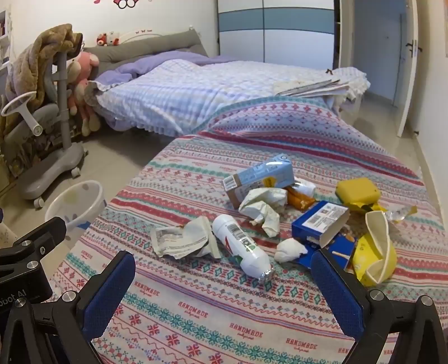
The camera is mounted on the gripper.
Question: How far off is the blue box at pixel (319, 221) from the crumpled wrapper at pixel (182, 238)? Use a full sentence.
Answer: The distance from the crumpled wrapper at pixel (182, 238) to the blue box at pixel (319, 221) is 22.4cm.

Question: teleop here, will the white bottle at pixel (241, 246) fit between the pads at 8cm open? Reply YES or NO.
Answer: YES

Question: So how far away from us is the white bottle at pixel (241, 246) in this picture? Use a full sentence.
Answer: The distance from the camera to the white bottle at pixel (241, 246) is 24.3cm.

